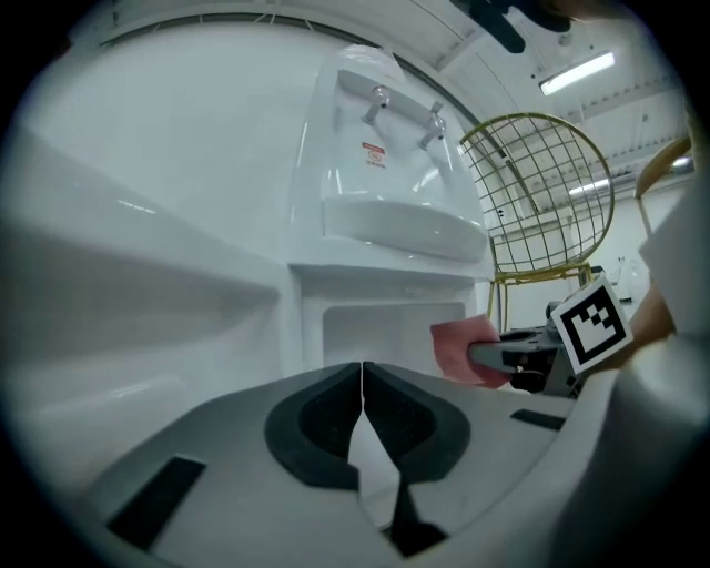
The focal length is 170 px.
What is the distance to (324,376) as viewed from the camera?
8.5 cm

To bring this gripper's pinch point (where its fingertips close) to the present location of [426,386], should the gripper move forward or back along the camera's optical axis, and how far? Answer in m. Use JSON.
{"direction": "back", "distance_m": 0.040}

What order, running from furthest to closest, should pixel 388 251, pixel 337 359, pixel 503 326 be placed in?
pixel 503 326 → pixel 337 359 → pixel 388 251

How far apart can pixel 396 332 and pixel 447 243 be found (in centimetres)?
26.7

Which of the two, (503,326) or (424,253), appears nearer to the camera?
(424,253)

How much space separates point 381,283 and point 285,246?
105 millimetres

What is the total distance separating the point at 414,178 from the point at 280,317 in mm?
249

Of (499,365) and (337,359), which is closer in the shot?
(499,365)

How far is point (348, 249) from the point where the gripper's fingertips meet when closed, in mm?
80

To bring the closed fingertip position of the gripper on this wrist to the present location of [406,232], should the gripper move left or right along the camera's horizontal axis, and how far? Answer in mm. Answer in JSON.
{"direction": "right", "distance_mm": 32}

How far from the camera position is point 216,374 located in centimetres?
7.6

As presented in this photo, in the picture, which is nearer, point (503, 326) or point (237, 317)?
point (237, 317)

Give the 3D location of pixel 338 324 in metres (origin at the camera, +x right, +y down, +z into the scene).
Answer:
(-0.037, 0.084, 0.323)

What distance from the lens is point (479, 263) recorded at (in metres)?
0.195

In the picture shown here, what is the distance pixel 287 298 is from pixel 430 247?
13.1 cm

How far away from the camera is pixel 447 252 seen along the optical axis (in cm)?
15.9

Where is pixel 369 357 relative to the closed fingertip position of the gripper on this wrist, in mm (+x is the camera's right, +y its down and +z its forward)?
(18, 109, 230)

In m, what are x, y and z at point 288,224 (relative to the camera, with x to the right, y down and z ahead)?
(-0.050, -0.042, 0.113)

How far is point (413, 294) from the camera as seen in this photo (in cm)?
19.8

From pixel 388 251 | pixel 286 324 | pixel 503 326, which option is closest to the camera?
pixel 286 324

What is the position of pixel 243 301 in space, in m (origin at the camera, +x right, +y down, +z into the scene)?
(-0.069, 0.012, 0.090)

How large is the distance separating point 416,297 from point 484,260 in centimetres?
11.6

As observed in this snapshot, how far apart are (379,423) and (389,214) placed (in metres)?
0.142

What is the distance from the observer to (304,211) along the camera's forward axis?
0.118 meters

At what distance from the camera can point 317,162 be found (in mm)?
130

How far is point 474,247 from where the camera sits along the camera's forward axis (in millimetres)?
170

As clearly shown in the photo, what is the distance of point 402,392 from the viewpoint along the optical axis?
0.068 metres
